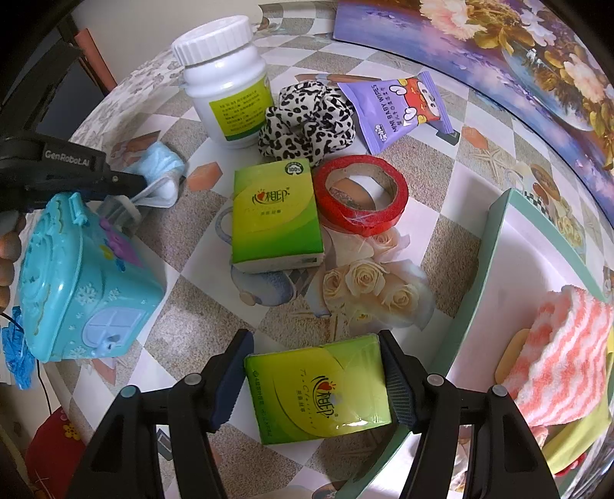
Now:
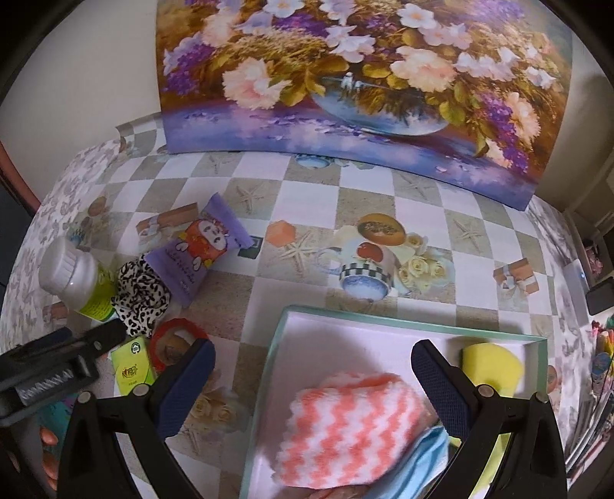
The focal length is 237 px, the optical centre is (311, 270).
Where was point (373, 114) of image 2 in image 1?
[545, 90]
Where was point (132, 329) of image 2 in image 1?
[288, 152]
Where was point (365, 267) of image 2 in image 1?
[539, 202]
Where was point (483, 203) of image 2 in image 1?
[598, 209]
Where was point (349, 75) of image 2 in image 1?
[534, 51]
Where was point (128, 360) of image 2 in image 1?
[273, 181]
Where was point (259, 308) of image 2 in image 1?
[461, 189]
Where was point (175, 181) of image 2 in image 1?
[347, 58]
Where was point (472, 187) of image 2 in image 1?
[594, 191]
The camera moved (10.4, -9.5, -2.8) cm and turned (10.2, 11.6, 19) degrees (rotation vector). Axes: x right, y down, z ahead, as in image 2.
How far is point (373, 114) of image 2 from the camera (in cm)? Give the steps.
Same point in image 1: (545, 90)
Lens distortion: too large to triangulate
Estimated depth ≈ 22.8 cm
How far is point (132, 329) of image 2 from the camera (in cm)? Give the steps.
Same point in image 1: (288, 152)
Lens distortion: too large to triangulate
Estimated depth ≈ 17.1 cm
